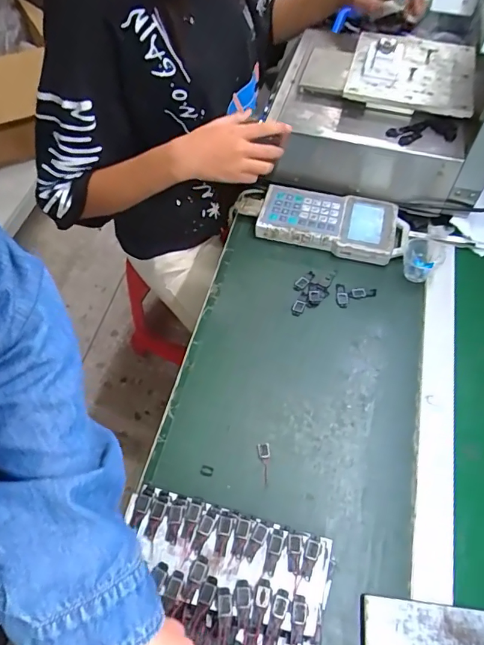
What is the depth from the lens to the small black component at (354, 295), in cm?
66.4
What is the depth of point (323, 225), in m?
0.705
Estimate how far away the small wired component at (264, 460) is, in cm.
53.6
